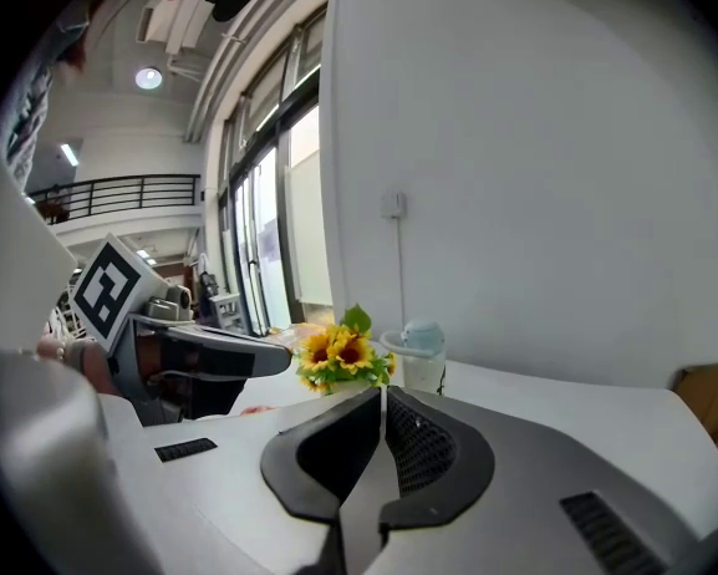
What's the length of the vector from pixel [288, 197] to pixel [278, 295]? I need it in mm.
1030mm or so.

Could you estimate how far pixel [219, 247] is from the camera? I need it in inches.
Estimated at 135.3in.

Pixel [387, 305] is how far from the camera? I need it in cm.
72.6cm, roughly.

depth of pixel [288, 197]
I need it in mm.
Looks like 1675mm.

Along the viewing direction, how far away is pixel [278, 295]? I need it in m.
Its depth is about 2.040m.

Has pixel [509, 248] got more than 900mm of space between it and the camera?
no

